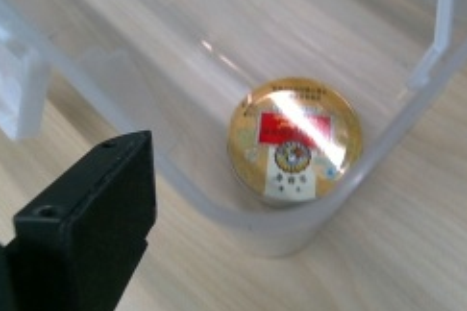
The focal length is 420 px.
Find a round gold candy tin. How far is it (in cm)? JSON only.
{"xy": [294, 129], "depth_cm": 22.2}
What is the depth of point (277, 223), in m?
0.22
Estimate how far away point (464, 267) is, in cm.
21.4
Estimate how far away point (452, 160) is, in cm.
23.9
